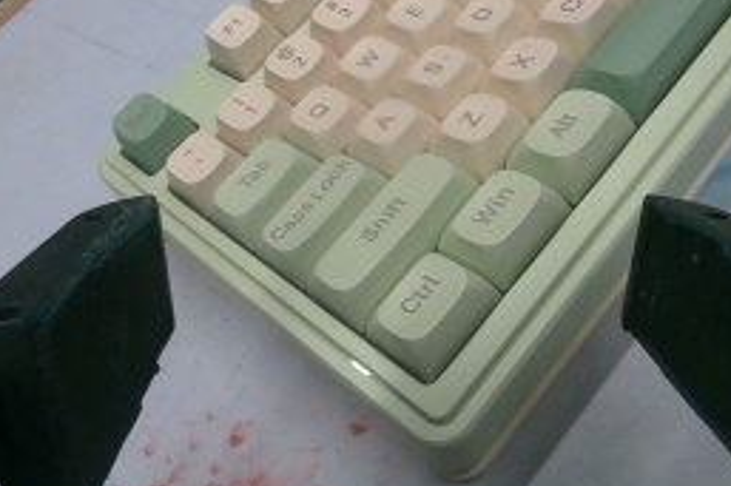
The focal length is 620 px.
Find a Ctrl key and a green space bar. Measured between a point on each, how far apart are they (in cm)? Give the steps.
Ctrl key: at (428, 319), depth ~ 11.5 cm
Green space bar: at (641, 58), depth ~ 12.8 cm
Offset in the image plane ~ 7.1 cm
Depth offset = 12.8 - 11.5 = 1.3 cm
Distance = sqrt(offset in the image plane**2 + depth offset**2) = sqrt(7.1**2 + 1.3**2) = 7.2 cm
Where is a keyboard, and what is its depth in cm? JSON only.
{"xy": [439, 100], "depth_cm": 14.4}
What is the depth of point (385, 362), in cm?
12.1
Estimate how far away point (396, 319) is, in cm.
11.7
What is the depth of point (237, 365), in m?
0.163
